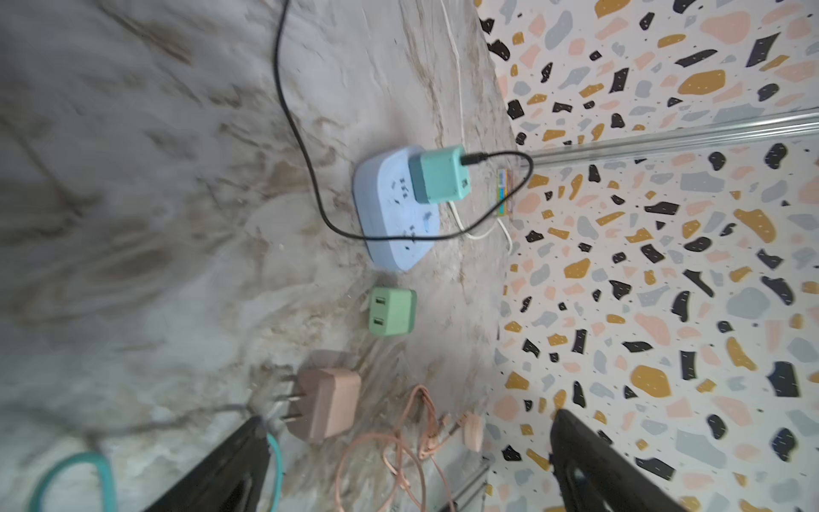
What's the left-right, up-down, front-back correction to get the jaws on the teal charger @ (439, 175)? Use a full sentence.
Answer: The arm brings its fingertips to the teal charger @ (439, 175) by translating the gripper 1.2 inches to the right, 1.7 inches up and 7.5 inches forward.
Sideways adjustment for the green adapter @ (390, 303)? Use a full sentence.
Answer: I need to move sideways to line up with the green adapter @ (390, 303), and the move is 0.5 inches to the left.
How far in front of the tool tip does the green adapter @ (390, 303) sit along the approach axis, ignoring sideways offset? Use a full sentence.
Answer: Along the gripper's pointing direction, the green adapter @ (390, 303) lies ahead of the fingertips by 6.1 inches.
